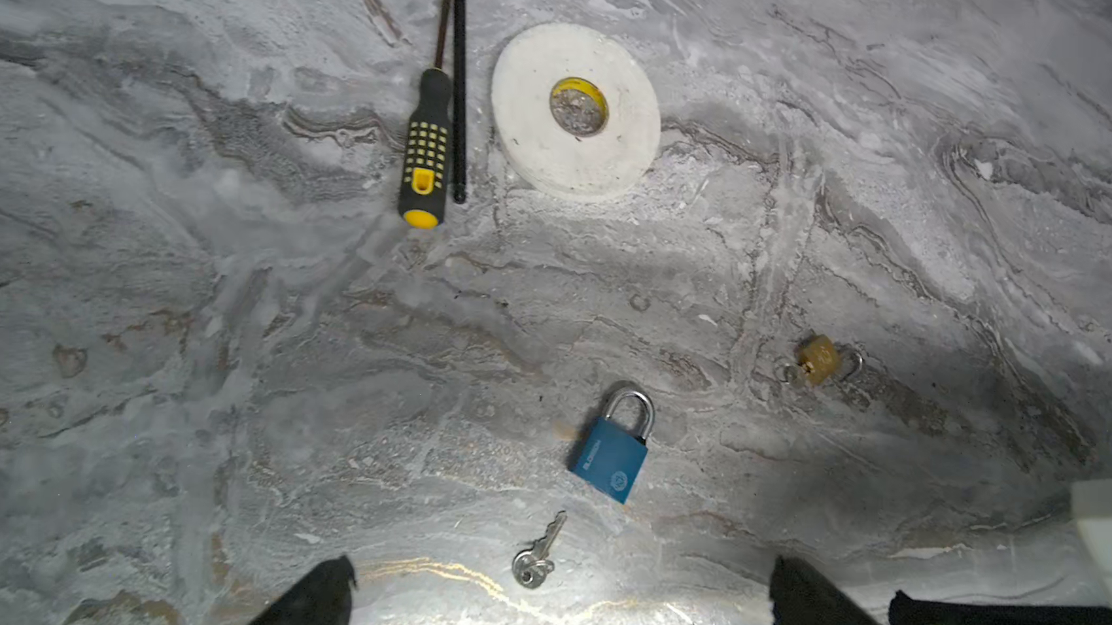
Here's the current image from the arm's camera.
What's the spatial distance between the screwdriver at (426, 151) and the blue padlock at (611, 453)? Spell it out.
one hundred ninety millimetres
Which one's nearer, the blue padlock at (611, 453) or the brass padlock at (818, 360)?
the blue padlock
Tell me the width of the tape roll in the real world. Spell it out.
one hundred sixteen millimetres
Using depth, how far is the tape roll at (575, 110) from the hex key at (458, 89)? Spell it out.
seventy-eight millimetres
